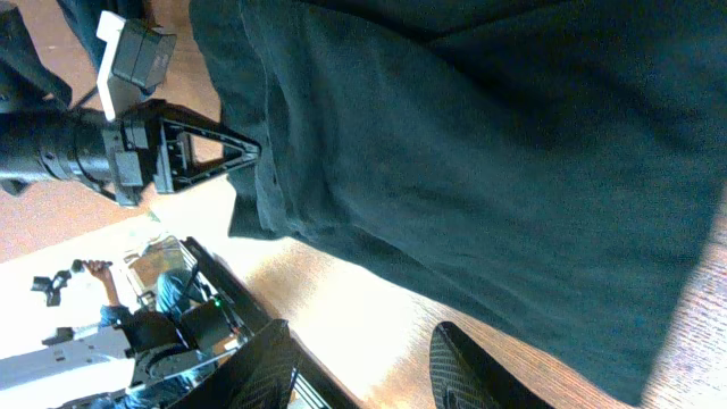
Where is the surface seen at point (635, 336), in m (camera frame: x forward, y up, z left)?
(0.148, -0.054, -0.112)

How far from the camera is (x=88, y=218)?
0.88 metres

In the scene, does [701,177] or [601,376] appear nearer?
[701,177]

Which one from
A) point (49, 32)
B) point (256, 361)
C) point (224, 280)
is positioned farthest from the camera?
point (49, 32)

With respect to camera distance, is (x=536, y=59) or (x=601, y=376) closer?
(x=536, y=59)

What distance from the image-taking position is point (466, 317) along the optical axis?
8.61 inches

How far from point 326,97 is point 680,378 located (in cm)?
20.9

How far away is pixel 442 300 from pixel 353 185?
0.286 ft

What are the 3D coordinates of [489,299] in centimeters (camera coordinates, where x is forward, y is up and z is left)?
(19.4, -5.0, -6.8)

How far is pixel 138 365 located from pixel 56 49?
670 mm

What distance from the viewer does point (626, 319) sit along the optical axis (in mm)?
148

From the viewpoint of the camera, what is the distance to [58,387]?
399 mm

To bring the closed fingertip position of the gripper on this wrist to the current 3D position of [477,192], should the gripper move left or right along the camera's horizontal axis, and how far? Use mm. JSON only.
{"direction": "right", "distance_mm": 55}

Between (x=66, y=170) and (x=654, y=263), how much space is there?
0.37m

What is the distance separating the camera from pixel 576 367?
0.17m

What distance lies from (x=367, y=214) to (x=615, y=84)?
138mm

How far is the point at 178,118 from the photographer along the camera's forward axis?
0.955ft

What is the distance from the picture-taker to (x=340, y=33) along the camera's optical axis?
0.627ft

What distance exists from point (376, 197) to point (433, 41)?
8.7 centimetres

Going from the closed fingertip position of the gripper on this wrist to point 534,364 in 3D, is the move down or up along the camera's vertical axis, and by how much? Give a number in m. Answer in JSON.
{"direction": "down", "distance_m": 0.050}

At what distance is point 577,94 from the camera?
130mm

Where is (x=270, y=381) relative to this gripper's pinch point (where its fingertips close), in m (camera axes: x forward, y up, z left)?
(-0.015, -0.004, 0.019)

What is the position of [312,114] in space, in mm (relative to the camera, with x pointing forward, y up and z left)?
(227, 55, 29)

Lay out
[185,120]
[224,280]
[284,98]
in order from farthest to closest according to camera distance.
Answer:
1. [224,280]
2. [185,120]
3. [284,98]

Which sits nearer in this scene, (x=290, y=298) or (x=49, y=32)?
(x=290, y=298)

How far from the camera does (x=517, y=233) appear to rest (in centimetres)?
16.5

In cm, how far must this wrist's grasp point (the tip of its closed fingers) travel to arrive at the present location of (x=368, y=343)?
24.3
